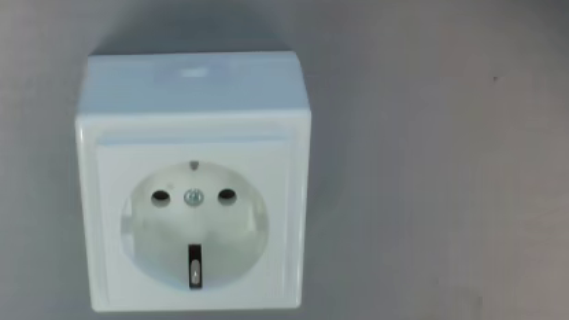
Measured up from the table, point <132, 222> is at 0.042 meters.
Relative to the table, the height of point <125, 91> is 0.028 meters.
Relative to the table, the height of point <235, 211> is 0.034 meters.
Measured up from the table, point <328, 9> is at 0.000 meters.
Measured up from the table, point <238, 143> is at 0.047 meters.
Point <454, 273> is 0.000 meters above the table.
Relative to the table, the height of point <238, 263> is 0.044 meters.
